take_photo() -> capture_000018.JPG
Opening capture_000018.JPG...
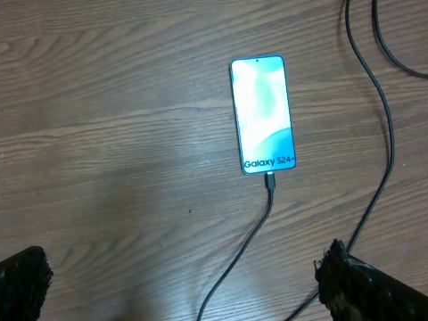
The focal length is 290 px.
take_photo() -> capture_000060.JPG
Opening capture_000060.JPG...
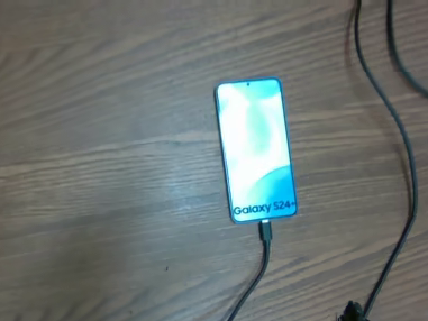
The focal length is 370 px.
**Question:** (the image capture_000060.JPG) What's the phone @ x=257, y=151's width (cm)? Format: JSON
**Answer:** {"answer_cm": 7.7}

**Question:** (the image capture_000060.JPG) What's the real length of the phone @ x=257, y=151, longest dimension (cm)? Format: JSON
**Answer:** {"answer_cm": 15.8}

